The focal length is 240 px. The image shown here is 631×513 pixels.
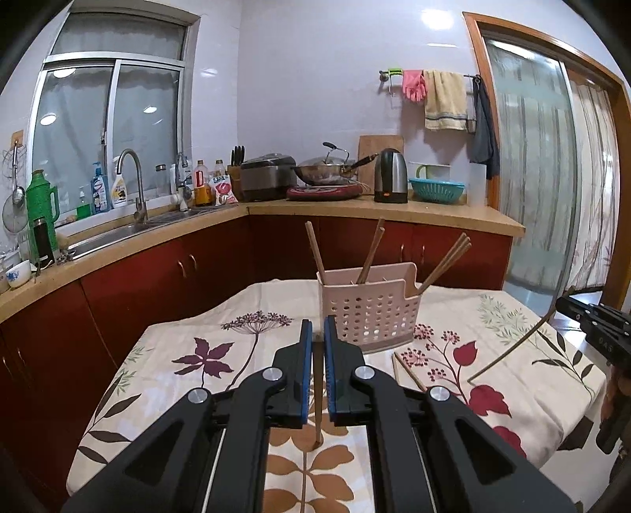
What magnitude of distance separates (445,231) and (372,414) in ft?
2.645

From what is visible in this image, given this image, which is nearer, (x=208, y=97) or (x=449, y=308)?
(x=449, y=308)

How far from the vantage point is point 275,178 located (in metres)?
1.135

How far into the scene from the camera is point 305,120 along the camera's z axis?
134.5cm

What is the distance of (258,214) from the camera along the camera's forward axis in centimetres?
103.4

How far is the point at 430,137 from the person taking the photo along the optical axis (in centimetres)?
107.9

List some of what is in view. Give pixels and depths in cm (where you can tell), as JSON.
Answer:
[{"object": "chopstick", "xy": [318, 399]}, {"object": "pink perforated utensil basket", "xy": [369, 312], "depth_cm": 39.0}, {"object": "L-shaped kitchen counter", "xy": [355, 207], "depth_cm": 84.0}, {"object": "sink", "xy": [130, 233], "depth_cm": 67.0}]

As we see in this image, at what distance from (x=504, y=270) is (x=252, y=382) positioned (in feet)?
3.014

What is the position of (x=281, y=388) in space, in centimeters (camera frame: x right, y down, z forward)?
(-1.2, 4.2, 7.4)

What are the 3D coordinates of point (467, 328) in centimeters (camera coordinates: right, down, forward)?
(33.8, 14.0, 45.1)

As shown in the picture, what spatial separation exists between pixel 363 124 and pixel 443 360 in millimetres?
1297

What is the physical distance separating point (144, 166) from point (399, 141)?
5.018 ft

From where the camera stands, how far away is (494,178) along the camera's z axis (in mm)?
980

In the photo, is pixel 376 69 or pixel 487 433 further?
pixel 376 69

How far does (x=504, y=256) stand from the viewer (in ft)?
2.157

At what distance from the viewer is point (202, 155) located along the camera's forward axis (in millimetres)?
1349

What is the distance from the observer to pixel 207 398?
0.062 meters

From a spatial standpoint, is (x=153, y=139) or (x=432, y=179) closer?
(x=432, y=179)
